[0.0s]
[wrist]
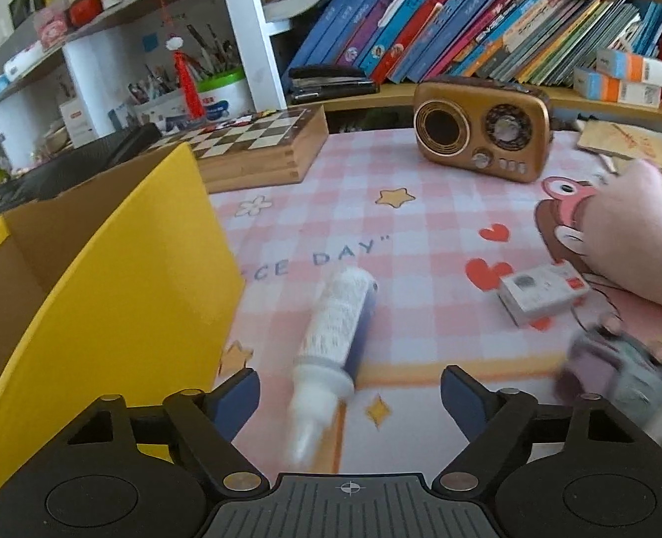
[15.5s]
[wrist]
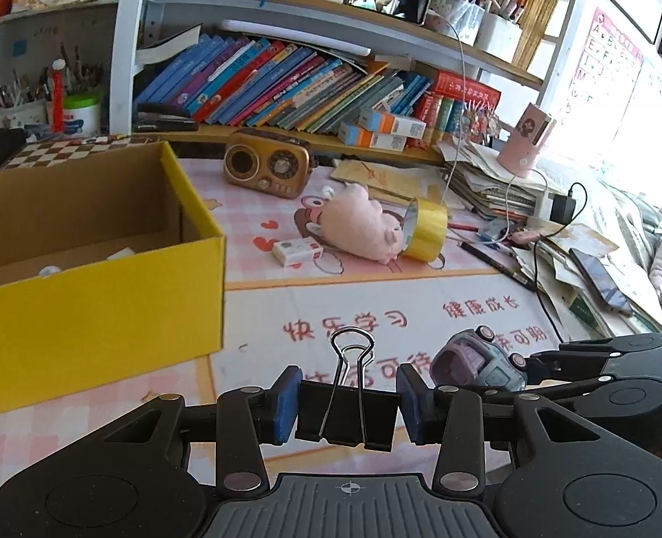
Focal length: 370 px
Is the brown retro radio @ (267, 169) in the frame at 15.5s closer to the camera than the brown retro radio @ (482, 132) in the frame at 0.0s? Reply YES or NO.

NO

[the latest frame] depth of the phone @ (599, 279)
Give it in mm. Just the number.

486

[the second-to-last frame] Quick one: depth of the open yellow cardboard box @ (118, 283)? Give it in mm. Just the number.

142

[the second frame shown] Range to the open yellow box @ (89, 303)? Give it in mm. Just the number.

205

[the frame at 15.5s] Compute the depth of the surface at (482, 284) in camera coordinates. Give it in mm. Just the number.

500

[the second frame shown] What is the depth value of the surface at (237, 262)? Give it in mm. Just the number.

420

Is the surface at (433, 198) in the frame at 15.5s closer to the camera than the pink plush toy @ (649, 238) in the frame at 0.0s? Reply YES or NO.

NO

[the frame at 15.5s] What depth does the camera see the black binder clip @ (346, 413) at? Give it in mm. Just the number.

132

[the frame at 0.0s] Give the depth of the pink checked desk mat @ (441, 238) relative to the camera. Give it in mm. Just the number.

275

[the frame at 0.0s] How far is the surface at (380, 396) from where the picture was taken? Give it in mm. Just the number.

186

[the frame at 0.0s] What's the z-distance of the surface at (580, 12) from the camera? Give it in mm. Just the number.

350

